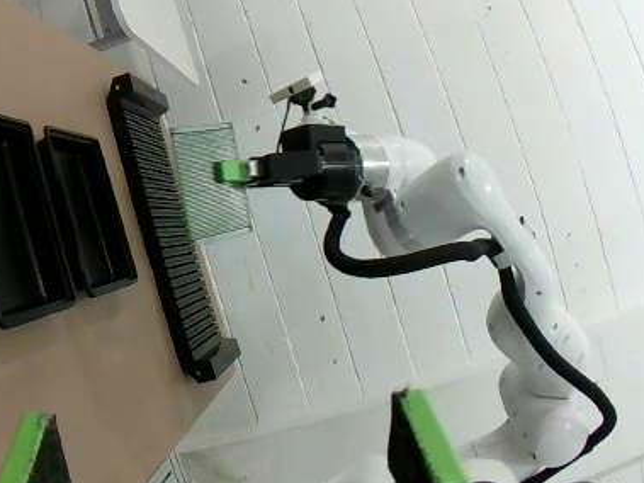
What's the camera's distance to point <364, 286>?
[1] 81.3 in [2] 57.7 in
1
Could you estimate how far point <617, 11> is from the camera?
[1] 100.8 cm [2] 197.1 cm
2
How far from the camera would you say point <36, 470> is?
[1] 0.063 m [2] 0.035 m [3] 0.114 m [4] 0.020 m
3
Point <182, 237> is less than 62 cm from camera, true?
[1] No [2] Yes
1
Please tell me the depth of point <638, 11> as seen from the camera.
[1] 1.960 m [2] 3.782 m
1
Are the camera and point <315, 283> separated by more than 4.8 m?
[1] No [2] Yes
1
